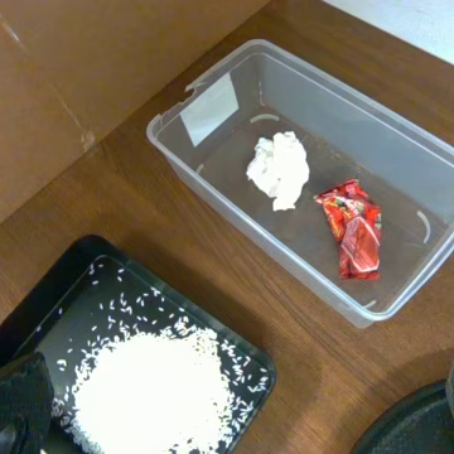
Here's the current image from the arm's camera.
**After rotating the image 180 degrees, would the red wrapper at <351, 209> be shown lower than the white sticker at <215, 106>?
1: yes 2: no**
2

**Does moving the red wrapper at <351, 209> to the image centre require increasing its x-coordinate?
1: yes 2: no**
2

**In a mirror-image copy of this photo, is the red wrapper at <351, 209> to the right or left of the white tissue at <279, 165>?
1: left 2: right**
1

**If the photo were a map with north at the top, would the white sticker at <215, 106> be south of the red wrapper at <351, 209>?
1: no 2: yes**
1

